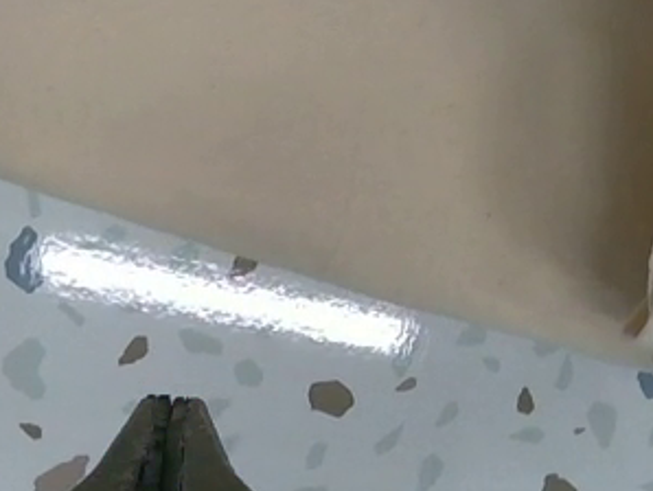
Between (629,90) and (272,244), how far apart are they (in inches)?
5.21

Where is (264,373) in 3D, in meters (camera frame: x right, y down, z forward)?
(-0.023, 0.047, 0.309)

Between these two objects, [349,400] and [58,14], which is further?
[349,400]

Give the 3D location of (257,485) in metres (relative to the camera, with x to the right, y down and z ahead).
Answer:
(-0.026, 0.091, 0.321)

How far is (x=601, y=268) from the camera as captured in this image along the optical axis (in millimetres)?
321

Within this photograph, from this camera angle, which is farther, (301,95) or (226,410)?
(226,410)

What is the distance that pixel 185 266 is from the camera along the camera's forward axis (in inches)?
11.33

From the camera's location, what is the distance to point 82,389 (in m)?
0.29

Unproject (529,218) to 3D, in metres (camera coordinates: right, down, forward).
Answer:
(0.070, -0.009, 0.310)

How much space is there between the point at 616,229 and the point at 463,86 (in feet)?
0.26

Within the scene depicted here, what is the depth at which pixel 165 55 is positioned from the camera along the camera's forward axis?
10.39 inches

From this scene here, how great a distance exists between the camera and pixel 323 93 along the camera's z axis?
0.927 feet

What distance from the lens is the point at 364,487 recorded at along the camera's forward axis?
33.7 centimetres

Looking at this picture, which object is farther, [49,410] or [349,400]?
[349,400]

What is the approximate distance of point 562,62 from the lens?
29.8 cm

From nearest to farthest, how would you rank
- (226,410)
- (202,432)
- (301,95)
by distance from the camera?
(202,432), (301,95), (226,410)

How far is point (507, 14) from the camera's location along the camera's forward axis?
0.29m

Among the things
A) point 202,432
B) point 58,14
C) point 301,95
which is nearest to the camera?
point 202,432

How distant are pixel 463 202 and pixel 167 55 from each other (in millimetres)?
113

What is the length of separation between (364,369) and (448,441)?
2.00 inches

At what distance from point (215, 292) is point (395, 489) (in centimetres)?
11.4

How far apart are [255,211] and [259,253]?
15 millimetres

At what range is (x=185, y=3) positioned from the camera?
0.26 meters
